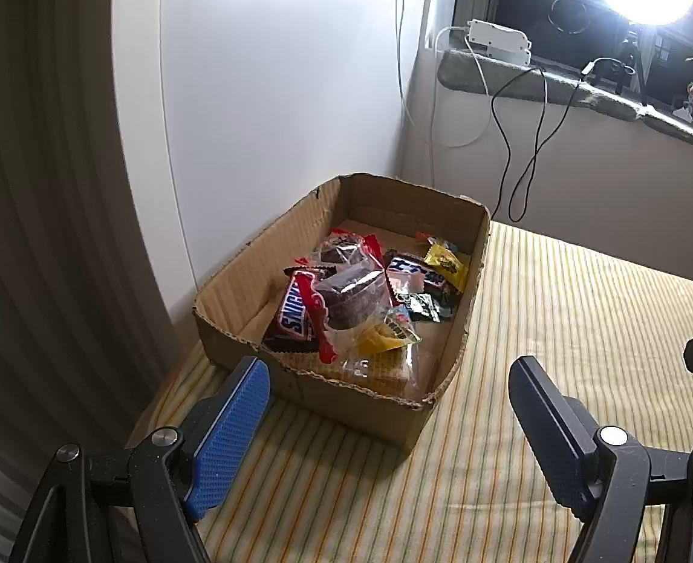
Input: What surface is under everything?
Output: A striped cloth
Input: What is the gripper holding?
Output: Nothing
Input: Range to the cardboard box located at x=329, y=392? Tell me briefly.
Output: The cardboard box located at x=329, y=392 sits about 7.9 inches away.
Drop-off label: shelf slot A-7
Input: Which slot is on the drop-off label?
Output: The label says slot A-7.
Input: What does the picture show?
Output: An open cardboard box of wrapped snacks and candies sits on a striped cloth, with two gripper fingers in the foreground.
